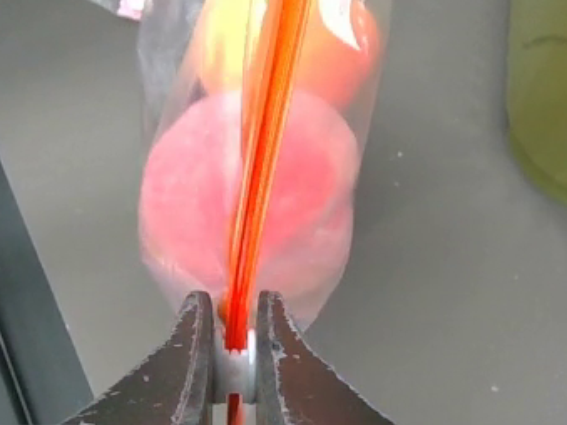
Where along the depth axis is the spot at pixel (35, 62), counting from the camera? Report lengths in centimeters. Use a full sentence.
The spot at pixel (35, 62) appears at a camera distance of 43.7 cm.
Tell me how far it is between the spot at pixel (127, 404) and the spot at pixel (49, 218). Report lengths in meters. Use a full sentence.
The estimated distance from the spot at pixel (49, 218) to the spot at pixel (127, 404) is 0.333 m.
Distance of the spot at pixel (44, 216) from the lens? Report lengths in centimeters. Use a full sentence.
Along the camera's viewing axis, the spot at pixel (44, 216) is 39.2 cm out.
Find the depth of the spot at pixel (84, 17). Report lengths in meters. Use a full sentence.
From where the picture was taken, the spot at pixel (84, 17) is about 0.453 m away.
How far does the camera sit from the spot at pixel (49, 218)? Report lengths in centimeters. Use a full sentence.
In this image, the depth of the spot at pixel (49, 218) is roughly 39.2 cm.
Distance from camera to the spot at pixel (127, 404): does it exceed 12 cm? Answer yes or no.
no
